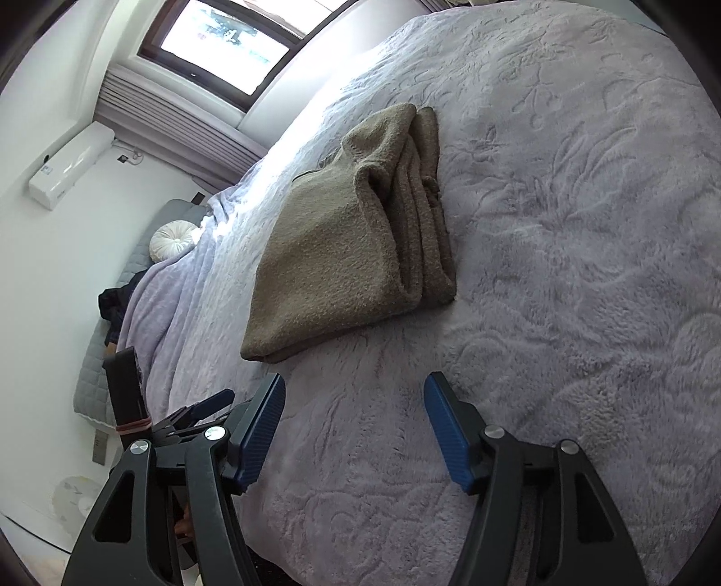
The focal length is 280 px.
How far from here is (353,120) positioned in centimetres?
39.9

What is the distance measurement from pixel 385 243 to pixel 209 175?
2.544 m

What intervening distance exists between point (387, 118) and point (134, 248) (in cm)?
202.5

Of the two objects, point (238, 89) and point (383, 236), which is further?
point (238, 89)

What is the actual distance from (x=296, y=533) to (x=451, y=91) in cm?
39.7

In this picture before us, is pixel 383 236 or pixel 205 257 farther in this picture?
pixel 205 257

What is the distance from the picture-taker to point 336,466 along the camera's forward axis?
132 mm

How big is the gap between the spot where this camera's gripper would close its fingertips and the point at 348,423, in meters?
0.029

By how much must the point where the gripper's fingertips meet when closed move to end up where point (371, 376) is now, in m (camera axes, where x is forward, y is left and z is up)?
(0.014, -0.009, 0.000)

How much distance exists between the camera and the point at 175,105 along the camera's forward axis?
1328 mm

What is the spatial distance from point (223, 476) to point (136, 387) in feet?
0.526

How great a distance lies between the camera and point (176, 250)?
1320mm

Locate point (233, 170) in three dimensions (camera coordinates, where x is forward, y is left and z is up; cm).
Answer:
(196.1, 99.2, 113.2)

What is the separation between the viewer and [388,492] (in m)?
0.102

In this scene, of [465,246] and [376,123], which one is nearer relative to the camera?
[465,246]

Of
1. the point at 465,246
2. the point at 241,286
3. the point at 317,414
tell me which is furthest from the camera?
the point at 241,286

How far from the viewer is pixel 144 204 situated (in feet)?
5.281

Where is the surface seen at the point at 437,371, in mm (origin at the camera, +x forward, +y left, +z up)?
(107, -34, -26)

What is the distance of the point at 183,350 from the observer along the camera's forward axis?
0.834m

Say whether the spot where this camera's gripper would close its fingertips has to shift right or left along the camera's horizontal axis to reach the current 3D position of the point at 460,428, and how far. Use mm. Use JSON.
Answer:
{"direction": "right", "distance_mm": 32}

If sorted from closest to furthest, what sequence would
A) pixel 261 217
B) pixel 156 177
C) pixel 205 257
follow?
pixel 261 217
pixel 205 257
pixel 156 177

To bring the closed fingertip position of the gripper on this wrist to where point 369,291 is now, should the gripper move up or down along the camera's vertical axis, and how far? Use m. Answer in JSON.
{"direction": "up", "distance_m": 0.044}

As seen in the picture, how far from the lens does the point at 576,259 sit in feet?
0.269

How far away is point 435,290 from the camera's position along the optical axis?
129mm

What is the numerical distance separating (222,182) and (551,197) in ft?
8.528

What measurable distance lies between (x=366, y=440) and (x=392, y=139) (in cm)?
20.1

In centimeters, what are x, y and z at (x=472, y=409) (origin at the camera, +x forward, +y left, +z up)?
(8.5, -4.1, -3.5)
